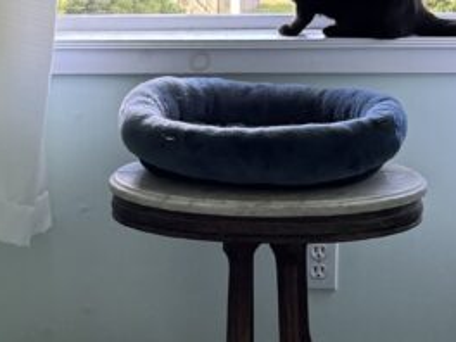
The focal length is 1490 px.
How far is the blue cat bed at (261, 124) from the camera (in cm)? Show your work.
Endpoints: (118, 122), (403, 144)
True size ≈ 31.0 cm
Apparent size = √((403 − 118)² + (144 − 122)²) = 286 px
Distance from the camera = focal length × true size / apparent size = 1490 × 31.0 / 286 = 161.5 cm
